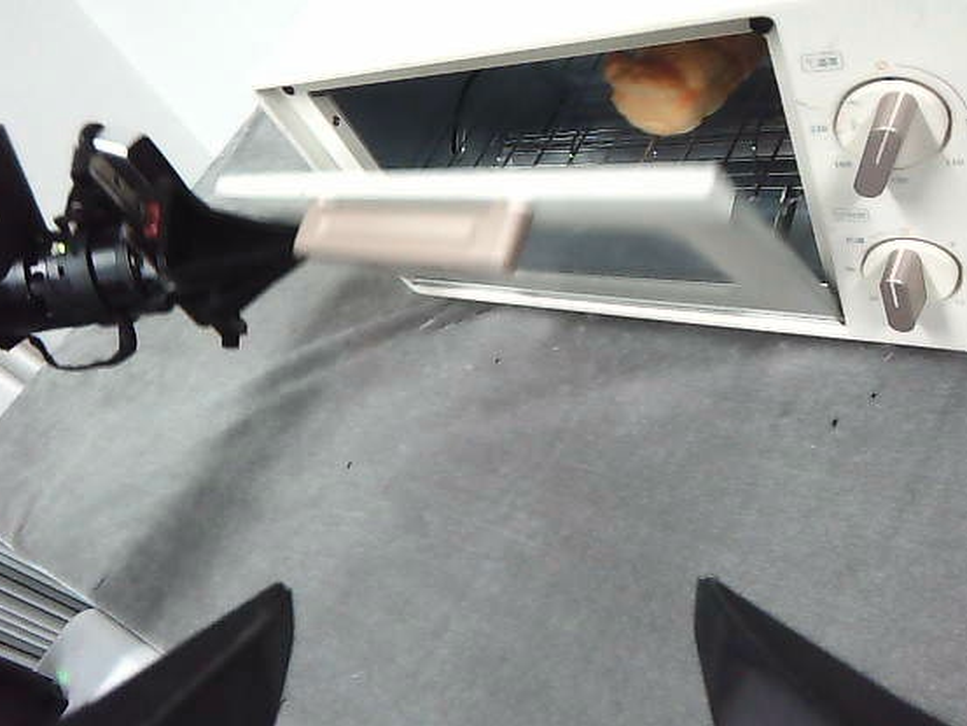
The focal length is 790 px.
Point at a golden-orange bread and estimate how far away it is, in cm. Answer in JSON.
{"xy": [668, 86], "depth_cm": 35.7}
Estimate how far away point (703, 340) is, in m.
0.45
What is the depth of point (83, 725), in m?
0.08
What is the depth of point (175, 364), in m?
0.71
